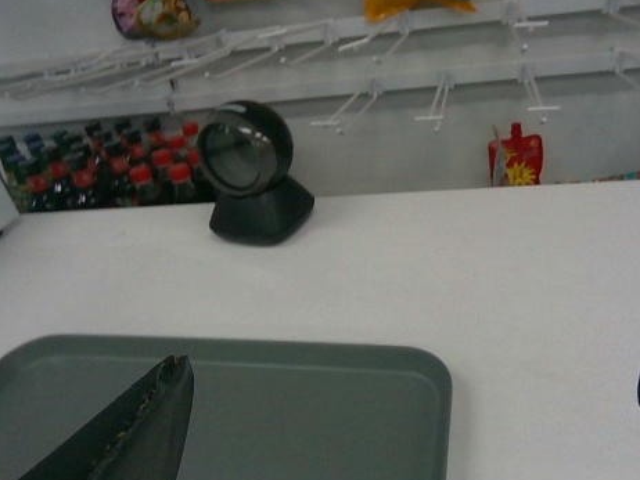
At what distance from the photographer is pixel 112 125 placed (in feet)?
3.75

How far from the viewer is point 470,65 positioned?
94.0 centimetres

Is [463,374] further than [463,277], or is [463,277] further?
[463,277]

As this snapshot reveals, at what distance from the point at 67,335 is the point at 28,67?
845 mm

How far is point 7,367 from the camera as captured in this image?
17.56 inches

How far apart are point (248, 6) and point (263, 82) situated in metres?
0.13

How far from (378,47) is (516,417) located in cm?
76.8

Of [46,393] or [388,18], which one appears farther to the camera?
[388,18]

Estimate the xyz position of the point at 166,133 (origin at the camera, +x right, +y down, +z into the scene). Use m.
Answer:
(-0.303, -0.214, 1.136)

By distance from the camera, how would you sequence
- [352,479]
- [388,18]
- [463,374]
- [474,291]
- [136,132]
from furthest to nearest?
[136,132] > [388,18] > [474,291] > [463,374] > [352,479]

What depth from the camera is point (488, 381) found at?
36.1cm

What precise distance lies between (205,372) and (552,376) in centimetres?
24.2

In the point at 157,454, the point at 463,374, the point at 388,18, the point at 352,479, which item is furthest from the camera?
the point at 388,18

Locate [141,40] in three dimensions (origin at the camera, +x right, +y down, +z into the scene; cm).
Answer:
(-31.9, -36.1, 103.0)

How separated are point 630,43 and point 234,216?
737 mm

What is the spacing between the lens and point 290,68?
1013mm

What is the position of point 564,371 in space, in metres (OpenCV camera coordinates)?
(0.162, 0.087, 0.356)

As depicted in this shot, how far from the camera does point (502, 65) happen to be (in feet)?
3.04

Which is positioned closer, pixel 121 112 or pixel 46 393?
pixel 46 393

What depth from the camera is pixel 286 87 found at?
3.390ft

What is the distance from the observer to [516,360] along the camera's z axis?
0.37 metres

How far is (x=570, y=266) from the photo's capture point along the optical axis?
0.45 m

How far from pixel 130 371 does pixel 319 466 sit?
0.18 m
